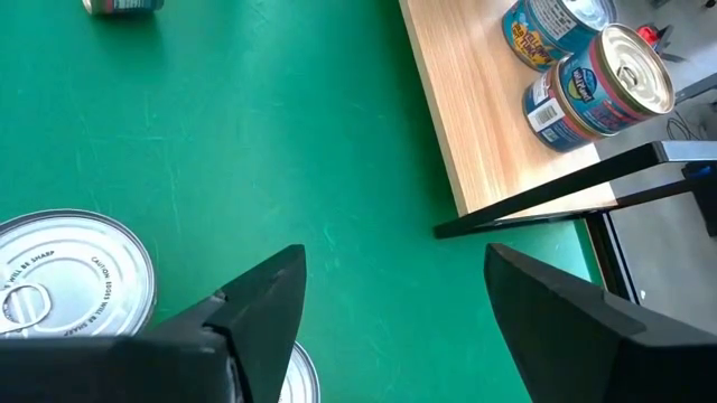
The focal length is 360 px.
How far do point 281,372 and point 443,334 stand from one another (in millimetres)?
233

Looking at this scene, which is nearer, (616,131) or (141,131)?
(141,131)

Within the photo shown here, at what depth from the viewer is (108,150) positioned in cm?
23.9

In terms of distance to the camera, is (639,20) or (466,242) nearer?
(466,242)

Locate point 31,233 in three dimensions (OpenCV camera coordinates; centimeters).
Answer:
(-16.6, 1.7, 18.4)

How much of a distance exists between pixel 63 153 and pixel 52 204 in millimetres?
34

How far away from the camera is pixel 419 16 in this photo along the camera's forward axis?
0.34 m

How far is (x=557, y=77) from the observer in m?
0.32

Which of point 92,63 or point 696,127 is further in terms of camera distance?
point 696,127

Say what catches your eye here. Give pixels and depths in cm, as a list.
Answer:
- blue-and-pink tin [601,83]: 28.6 cm
- green mat [280,133]: 29.3 cm

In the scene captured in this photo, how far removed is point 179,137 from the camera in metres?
0.26

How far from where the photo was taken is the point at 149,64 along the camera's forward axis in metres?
0.27

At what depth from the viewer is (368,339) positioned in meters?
0.27

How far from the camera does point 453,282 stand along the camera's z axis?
12.32 inches

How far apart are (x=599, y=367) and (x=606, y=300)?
0.01 m

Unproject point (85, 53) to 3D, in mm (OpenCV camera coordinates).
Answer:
(-191, -103, 253)

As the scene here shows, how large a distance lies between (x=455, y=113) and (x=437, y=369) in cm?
20.9

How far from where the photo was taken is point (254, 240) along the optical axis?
0.846ft
